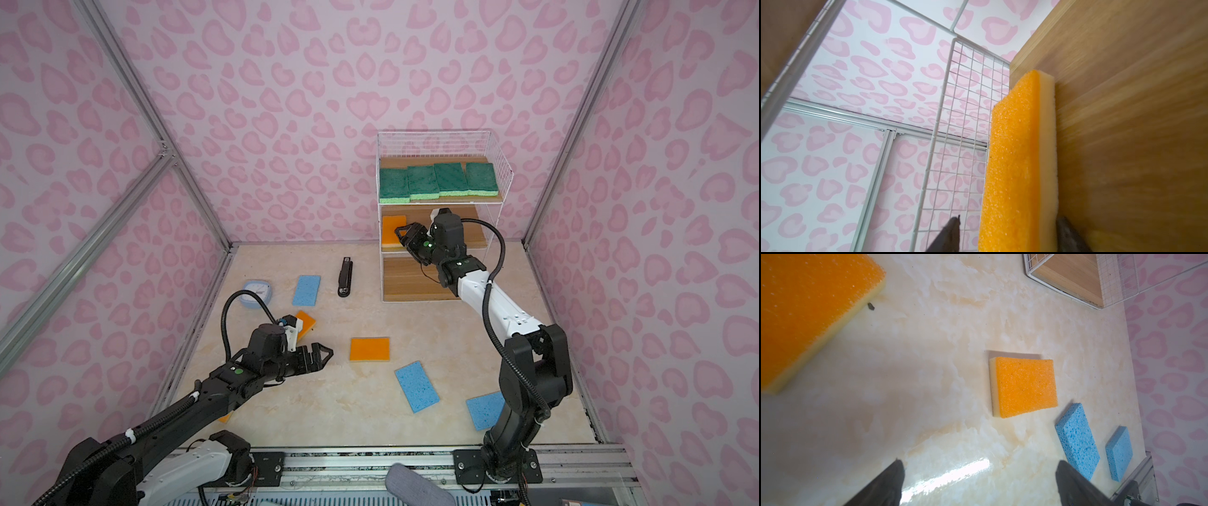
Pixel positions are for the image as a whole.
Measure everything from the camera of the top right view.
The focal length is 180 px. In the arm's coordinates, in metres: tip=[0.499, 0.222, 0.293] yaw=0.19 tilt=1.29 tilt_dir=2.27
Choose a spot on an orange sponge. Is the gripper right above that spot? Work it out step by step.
Orange sponge: at (1012, 170)
Where the gripper would land: (1020, 227)
Gap right in the image ≈ -0.009 m
Gap up in the image ≈ 0.032 m
Image right, in the arm's axes = (cos(yaw), sin(yaw)) = (cos(0.19), sin(0.19)) = (0.982, 0.189)
Image up, in the arm's axes = (-sin(yaw), cos(yaw)) = (-0.189, 0.982)
Move = gap right × image right + gap up × image up = -0.009 × (0.982, 0.189) + 0.032 × (-0.189, 0.982) = (-0.015, 0.030) m
Target = tip + move = (0.499, 0.222) + (-0.015, 0.030) = (0.484, 0.252) m
Distance to move = √((-0.015)² + 0.030²) = 0.034 m
Lined up (within 0.02 m)? 0.034 ≥ 0.02, so no
